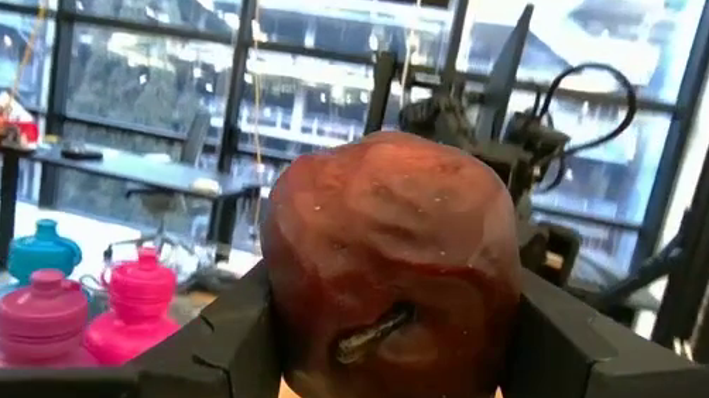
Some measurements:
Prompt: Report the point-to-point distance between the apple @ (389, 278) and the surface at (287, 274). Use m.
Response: 0.02 m

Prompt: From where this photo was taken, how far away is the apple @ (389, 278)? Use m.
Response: 0.08 m

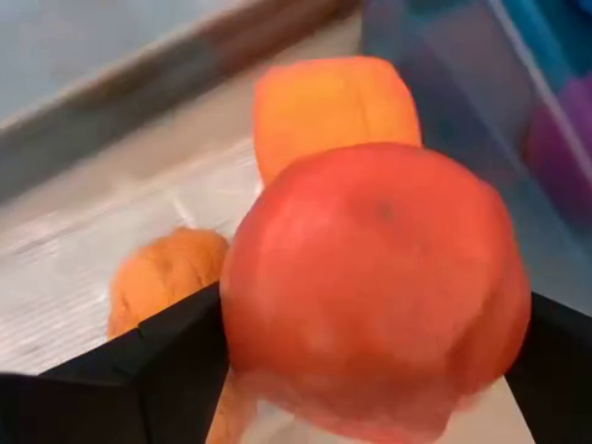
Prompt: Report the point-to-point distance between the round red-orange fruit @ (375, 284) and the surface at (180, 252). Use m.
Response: 0.09 m

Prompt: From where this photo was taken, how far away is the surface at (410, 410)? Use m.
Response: 0.07 m

